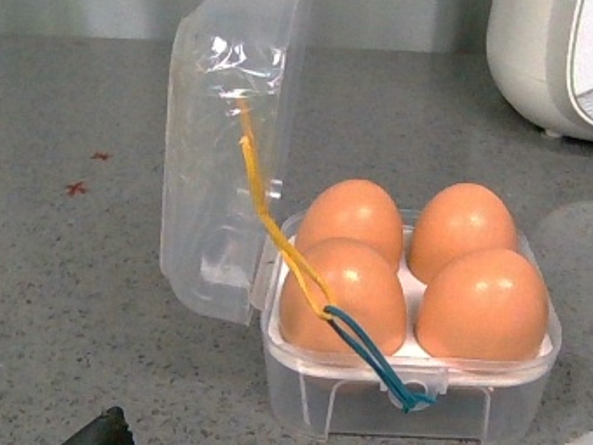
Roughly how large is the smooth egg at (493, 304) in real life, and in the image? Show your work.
Actual span ≈ 4.0 cm
Endpoints: (422, 300), (547, 307)
Apparent span = √((547 − 422)² + (307 − 300)²) = 125 px
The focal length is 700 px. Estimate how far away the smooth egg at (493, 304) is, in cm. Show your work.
Depth = focal length × actual span / apparent span = 700 × 4.0 / 125 = 22.4 cm
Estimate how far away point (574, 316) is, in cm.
30.6
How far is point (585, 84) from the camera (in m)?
0.427
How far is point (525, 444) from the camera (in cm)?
23.8
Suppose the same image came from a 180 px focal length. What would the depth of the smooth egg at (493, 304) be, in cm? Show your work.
Depth = focal length × actual span / apparent span = 180 × 4.0 / 125 = 5.8 cm
